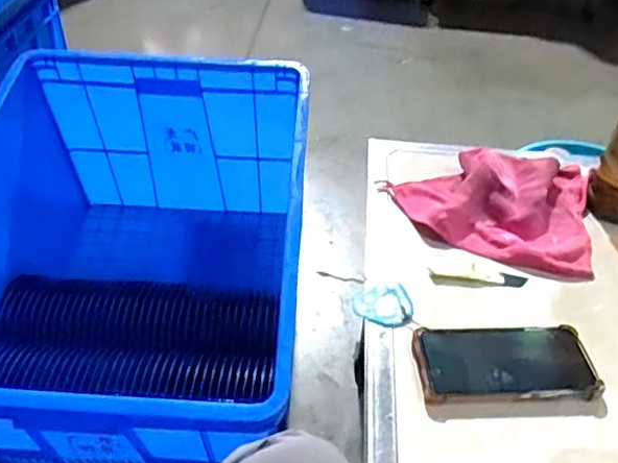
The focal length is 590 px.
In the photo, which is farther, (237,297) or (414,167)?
(237,297)

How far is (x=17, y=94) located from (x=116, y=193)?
0.281m

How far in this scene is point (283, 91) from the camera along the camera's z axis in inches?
38.93

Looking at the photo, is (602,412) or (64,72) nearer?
(602,412)

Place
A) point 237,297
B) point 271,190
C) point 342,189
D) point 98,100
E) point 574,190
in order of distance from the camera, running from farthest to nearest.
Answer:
point 342,189, point 271,190, point 98,100, point 237,297, point 574,190

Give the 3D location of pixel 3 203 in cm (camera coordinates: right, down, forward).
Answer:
(-68.9, -6.3, 132.3)

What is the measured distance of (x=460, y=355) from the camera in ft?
1.858

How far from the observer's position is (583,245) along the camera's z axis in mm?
691

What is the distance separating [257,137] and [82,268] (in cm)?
56.8

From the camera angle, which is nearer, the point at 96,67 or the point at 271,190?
the point at 96,67

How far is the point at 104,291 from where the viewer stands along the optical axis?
96.8 cm

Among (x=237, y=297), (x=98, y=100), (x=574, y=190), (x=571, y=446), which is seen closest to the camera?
(x=571, y=446)

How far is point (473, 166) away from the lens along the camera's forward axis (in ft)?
2.463

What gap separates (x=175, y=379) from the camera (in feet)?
2.967

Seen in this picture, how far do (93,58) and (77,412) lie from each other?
0.593 meters

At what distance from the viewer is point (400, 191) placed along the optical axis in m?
0.754

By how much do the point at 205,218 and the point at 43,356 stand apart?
0.462 m

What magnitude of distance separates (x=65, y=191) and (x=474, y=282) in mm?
957

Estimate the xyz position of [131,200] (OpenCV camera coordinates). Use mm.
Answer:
(-385, -67, 1271)

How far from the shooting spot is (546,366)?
1.841ft

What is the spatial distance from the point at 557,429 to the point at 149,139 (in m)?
0.874

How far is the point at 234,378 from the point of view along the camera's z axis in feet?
2.918

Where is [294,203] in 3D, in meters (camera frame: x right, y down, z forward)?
(-0.019, -0.038, 0.807)
